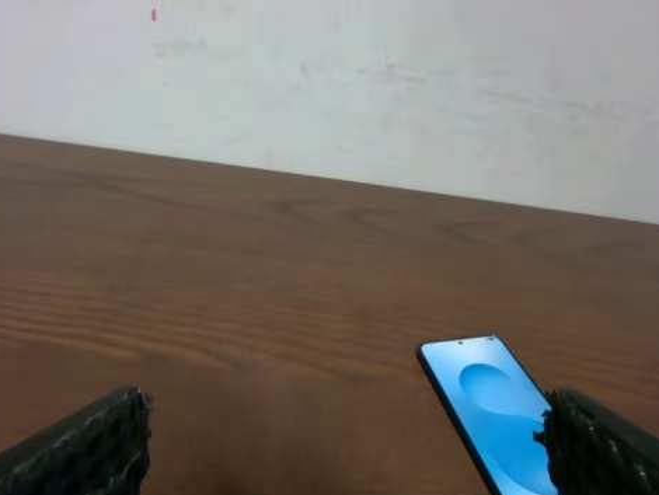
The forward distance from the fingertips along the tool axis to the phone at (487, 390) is 0.17 m.
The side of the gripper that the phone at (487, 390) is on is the right.
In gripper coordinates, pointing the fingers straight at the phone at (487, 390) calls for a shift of 0.10 m to the right and 0.16 m down.
